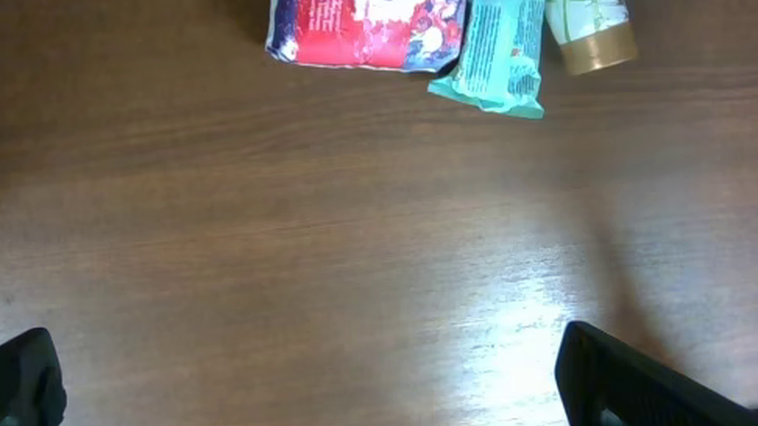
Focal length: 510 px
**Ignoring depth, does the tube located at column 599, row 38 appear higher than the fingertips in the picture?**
Yes.

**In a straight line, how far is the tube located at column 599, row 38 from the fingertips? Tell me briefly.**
The separation between the fingertips and the tube located at column 599, row 38 measures 36 centimeters.

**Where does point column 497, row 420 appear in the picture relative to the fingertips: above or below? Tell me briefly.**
Point column 497, row 420 appears below the fingertips in the picture.

